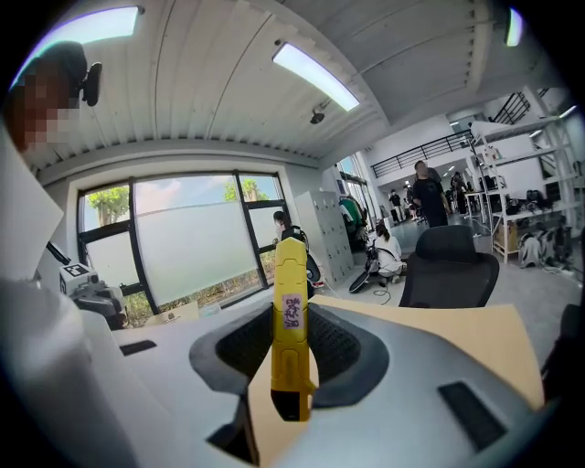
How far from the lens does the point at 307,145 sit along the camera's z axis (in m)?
2.614

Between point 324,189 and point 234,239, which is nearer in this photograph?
point 234,239

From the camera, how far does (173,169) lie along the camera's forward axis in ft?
5.233

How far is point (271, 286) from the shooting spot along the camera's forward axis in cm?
243.6

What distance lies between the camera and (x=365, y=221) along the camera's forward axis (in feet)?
11.996

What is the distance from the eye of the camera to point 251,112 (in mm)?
1470

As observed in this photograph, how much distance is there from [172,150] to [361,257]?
417.6 centimetres

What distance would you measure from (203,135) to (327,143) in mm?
2419

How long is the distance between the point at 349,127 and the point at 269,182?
199.6 cm

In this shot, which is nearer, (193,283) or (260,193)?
(193,283)

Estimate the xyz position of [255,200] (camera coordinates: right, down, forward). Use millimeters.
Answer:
(-665, -676, 2540)

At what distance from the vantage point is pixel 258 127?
5.863 ft

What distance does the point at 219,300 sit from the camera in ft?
6.370

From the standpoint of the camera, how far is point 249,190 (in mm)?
2488

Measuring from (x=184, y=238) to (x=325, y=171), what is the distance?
372.0 centimetres

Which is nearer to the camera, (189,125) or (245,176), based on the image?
(189,125)

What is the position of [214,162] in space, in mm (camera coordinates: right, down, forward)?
(-1194, -1162, 1863)

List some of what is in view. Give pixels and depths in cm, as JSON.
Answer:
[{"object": "knife", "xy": [290, 310], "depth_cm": 10.1}]
